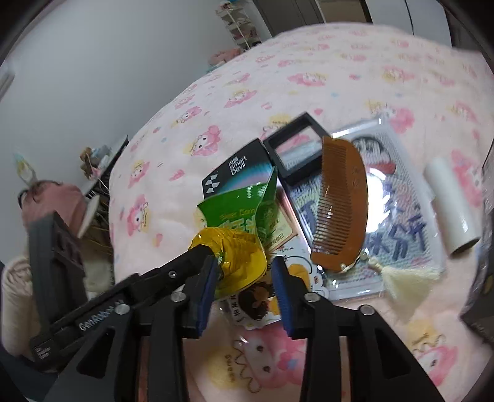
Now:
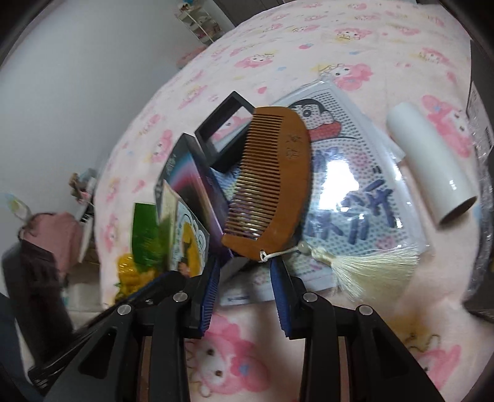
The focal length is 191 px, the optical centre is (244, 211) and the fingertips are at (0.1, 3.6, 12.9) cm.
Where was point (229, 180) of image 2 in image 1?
[296, 193]
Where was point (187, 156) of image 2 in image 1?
[265, 163]
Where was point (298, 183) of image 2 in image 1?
[362, 209]
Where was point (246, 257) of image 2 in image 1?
[328, 268]
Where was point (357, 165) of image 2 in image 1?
[404, 201]
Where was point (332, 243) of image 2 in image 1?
[381, 258]
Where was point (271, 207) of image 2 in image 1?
[346, 227]
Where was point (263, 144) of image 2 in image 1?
[336, 172]
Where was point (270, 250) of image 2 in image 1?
[347, 263]
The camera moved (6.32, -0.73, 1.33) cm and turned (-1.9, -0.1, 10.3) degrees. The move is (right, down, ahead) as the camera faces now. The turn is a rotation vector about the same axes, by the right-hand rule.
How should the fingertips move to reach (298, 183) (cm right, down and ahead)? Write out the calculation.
Match in image 1: (362, 209)
Lens distortion: too large to triangulate
Depth ≈ 12.6 cm
Right of the camera ≈ 3.7 cm
Down from the camera ≈ -2.0 cm
From the fingertips = (right, down, depth) − fingertips = (3.7, -2.0, 12.6) − (0.1, 3.6, 12.9) = (3.6, -5.6, -0.3) cm
If I closed now, would that point be between the fingertips? no
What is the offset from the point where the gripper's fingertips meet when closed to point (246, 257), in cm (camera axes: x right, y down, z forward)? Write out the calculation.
Match in image 1: (328, 268)
Lens distortion: too large to triangulate
Depth ≈ 12.2 cm
Right of the camera = (x − centre x) × depth ÷ focal length = (246 − 244) × 12.2 ÷ 191 = 0.1 cm
Down from the camera = (y − centre y) × depth ÷ focal length = (257 − 211) × 12.2 ÷ 191 = 2.9 cm
From the fingertips = (right, down, depth) − fingertips = (0.1, 2.9, 12.2) − (0.1, 3.6, 12.9) = (0.0, -0.7, -0.7) cm
If I closed now, would that point be between the fingertips? yes
